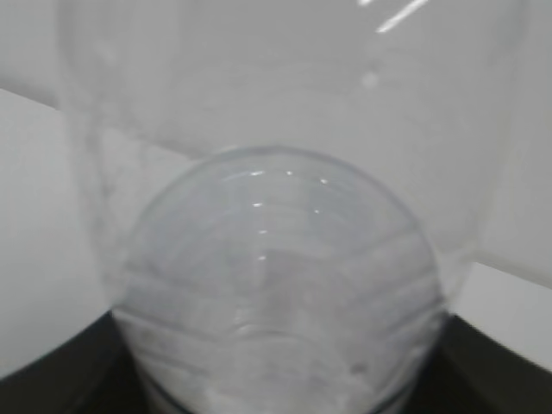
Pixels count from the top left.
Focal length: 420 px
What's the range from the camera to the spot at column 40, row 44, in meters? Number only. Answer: 0.530
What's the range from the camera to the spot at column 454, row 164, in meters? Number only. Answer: 0.391
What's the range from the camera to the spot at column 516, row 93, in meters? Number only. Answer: 0.360
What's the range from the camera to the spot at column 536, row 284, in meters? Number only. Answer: 0.441
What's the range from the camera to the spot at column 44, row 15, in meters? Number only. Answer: 0.503
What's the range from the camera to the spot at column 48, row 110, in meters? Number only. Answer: 0.555
